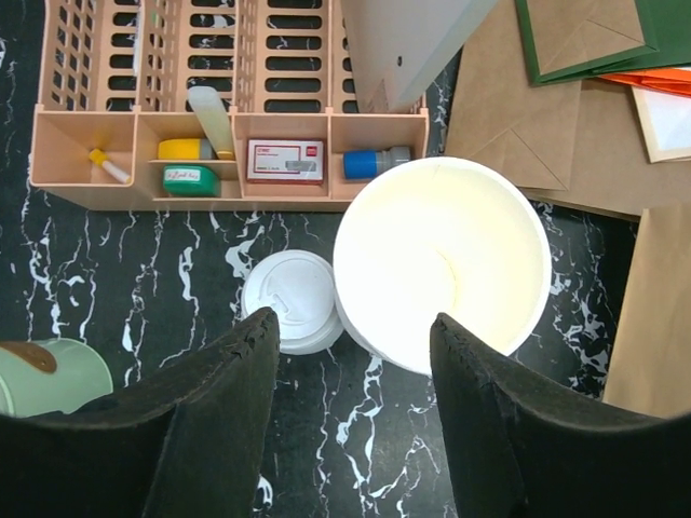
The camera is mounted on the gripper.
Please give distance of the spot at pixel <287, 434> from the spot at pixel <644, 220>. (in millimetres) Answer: 369 millimetres.
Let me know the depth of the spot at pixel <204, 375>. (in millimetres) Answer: 91 millimetres.
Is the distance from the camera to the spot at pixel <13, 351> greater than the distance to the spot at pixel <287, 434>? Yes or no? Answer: No.
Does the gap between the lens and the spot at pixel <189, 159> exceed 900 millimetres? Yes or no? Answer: No.
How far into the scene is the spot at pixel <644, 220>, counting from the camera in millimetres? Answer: 380 millimetres.
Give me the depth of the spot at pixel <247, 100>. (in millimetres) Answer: 452 millimetres.
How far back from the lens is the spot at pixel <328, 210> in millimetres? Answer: 462 millimetres.
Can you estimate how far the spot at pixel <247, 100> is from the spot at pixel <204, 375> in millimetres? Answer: 406 millimetres.
